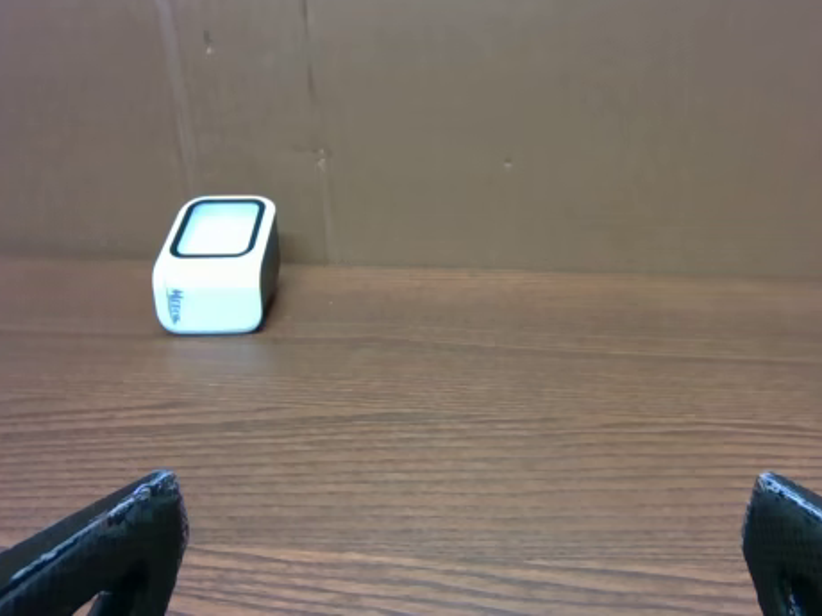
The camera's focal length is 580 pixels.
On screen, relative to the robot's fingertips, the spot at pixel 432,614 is lower.
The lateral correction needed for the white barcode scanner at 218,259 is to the left.
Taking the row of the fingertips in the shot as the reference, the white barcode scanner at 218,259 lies above it.
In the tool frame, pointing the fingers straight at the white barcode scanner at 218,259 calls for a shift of 208 millimetres to the left and 107 millimetres down.
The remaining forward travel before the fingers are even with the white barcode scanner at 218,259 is 384 millimetres.
